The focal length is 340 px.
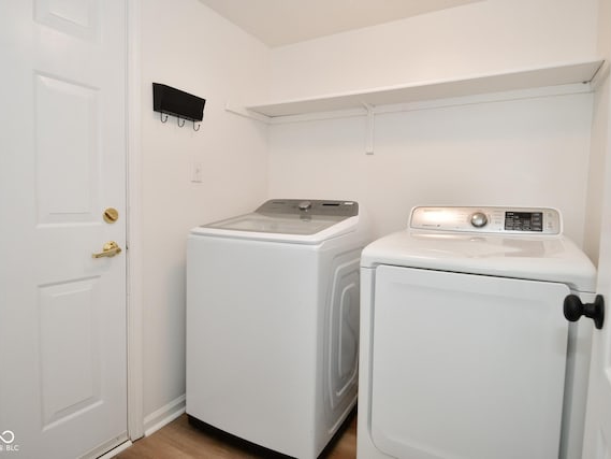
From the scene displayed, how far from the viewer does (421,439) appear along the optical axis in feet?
3.89

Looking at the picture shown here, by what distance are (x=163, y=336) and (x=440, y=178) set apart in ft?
5.91

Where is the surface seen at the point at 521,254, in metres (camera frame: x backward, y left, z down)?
(-1.12, -0.73, 0.08)

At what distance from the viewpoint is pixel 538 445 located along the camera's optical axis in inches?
39.8

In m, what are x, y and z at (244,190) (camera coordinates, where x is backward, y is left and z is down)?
(-2.34, 0.42, -0.27)

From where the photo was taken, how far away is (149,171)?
5.60 ft

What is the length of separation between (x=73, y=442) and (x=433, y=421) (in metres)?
1.49

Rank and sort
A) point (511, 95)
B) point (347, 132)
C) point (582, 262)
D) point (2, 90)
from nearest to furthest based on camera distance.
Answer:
point (582, 262) < point (2, 90) < point (511, 95) < point (347, 132)

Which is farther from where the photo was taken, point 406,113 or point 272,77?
point 272,77

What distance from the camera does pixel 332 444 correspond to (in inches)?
65.2

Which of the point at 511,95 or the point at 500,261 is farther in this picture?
the point at 511,95

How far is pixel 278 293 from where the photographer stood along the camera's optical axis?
4.83 ft

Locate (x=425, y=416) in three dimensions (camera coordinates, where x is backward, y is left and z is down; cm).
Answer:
(-117, -42, 66)

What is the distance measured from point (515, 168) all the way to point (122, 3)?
6.89 ft

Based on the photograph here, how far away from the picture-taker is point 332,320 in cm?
154

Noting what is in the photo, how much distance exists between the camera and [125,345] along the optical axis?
5.41 ft

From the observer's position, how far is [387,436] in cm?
125

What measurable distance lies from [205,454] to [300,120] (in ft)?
6.78

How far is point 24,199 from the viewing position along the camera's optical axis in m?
1.29

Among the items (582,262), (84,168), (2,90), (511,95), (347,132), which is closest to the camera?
(582,262)

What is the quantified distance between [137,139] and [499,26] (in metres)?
1.98

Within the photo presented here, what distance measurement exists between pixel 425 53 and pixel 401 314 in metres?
1.63

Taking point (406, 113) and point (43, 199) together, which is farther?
point (406, 113)
